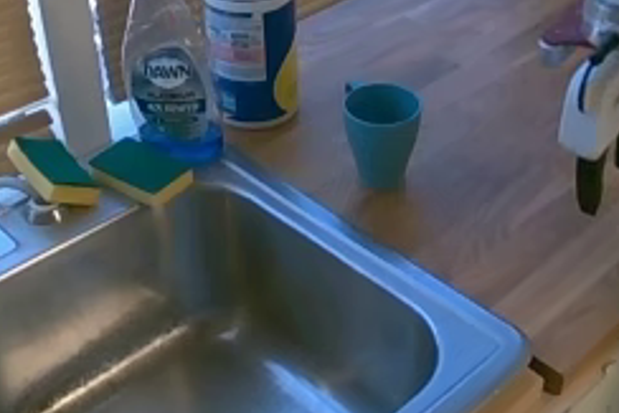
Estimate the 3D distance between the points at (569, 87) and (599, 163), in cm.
10.0
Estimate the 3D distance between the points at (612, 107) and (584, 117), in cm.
3.3
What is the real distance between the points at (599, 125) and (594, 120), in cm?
0.9
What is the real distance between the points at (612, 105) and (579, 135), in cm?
4.1
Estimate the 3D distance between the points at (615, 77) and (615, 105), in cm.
3.4
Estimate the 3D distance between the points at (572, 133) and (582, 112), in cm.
2.2
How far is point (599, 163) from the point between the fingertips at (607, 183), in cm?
8.8
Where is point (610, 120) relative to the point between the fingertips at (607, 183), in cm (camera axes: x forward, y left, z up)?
-11.9, 3.0, 6.9
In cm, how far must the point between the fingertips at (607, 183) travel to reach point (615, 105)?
14.7
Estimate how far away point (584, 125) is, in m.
0.858
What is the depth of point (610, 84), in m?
0.848
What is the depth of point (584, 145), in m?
0.865
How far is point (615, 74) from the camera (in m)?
0.854
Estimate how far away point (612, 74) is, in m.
0.852
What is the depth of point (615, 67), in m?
0.861
